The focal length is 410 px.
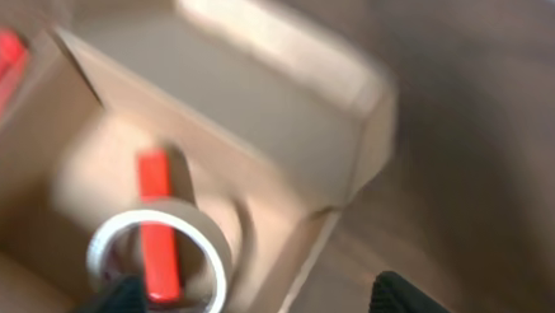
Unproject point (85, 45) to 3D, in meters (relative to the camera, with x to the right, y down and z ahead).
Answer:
(-0.119, -0.069, 0.249)

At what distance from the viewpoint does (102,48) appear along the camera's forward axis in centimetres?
25.3

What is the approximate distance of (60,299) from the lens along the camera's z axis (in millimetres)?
282

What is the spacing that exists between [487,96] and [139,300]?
1.282ft

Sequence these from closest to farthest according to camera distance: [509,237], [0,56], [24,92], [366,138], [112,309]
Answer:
[112,309], [24,92], [366,138], [0,56], [509,237]

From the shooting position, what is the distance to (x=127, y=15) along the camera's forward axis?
0.36 metres

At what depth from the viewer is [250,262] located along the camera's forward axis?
1.060ft

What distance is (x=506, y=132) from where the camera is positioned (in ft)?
1.27

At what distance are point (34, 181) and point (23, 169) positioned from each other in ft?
0.09

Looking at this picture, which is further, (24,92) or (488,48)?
(488,48)

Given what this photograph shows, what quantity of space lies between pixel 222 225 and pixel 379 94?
0.17 m

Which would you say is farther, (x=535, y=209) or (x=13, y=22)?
(x=535, y=209)

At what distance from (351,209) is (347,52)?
132 mm

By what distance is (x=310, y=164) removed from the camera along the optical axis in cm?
26.3

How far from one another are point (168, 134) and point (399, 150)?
20.0cm

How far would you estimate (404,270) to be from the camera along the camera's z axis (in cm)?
34.0

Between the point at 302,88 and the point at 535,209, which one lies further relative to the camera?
the point at 535,209

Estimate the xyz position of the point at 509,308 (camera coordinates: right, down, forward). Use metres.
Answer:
(0.189, 0.124, 0.345)

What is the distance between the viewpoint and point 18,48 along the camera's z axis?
0.34 m

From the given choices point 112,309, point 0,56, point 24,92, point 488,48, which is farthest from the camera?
point 488,48

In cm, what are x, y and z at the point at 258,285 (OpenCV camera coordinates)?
(-1.5, 10.0, 31.9)

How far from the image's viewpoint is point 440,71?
15.56 inches

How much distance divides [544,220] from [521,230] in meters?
0.03
